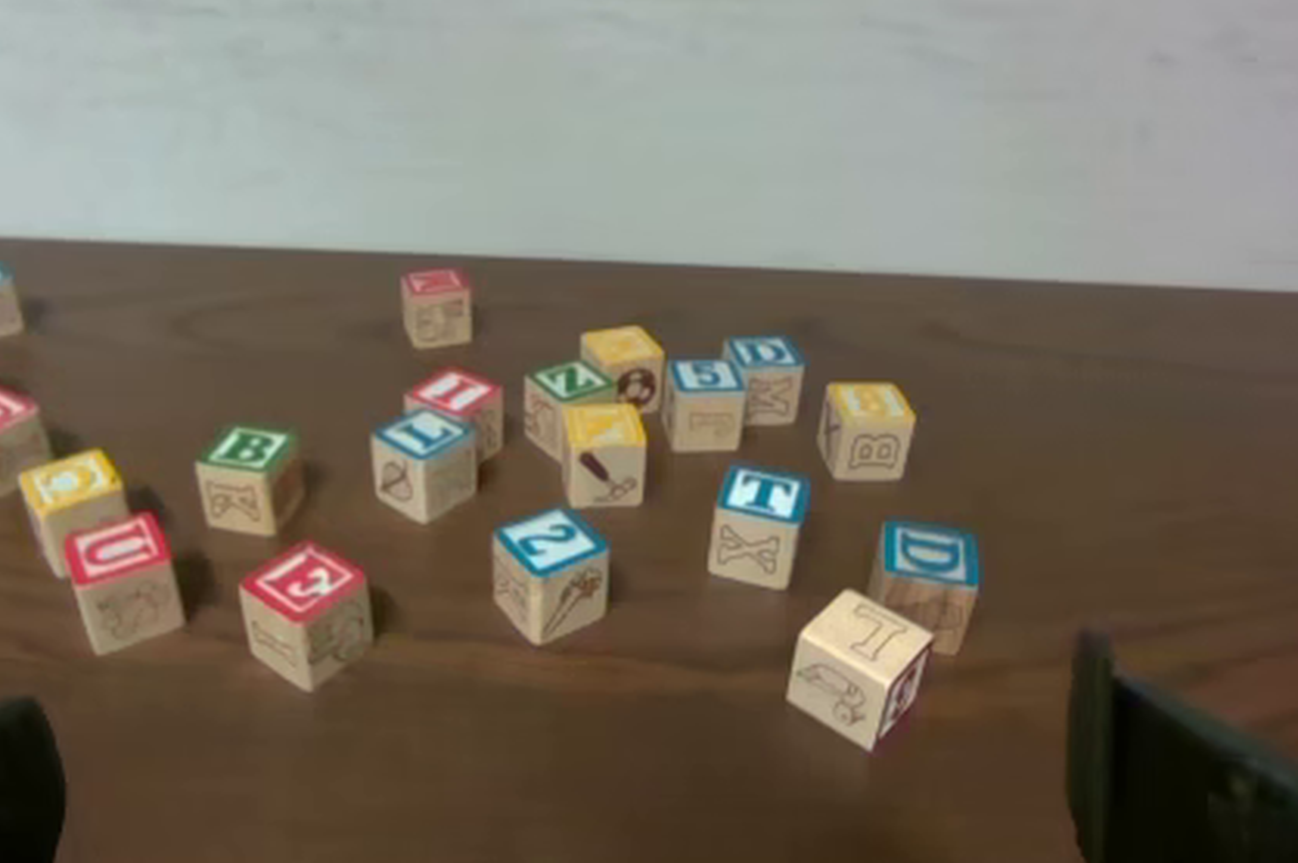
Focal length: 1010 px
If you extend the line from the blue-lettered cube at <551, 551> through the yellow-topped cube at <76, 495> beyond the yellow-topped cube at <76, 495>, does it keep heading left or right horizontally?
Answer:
left
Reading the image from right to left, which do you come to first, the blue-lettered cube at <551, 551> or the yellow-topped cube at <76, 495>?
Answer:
the blue-lettered cube
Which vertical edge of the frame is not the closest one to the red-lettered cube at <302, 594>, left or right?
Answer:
right
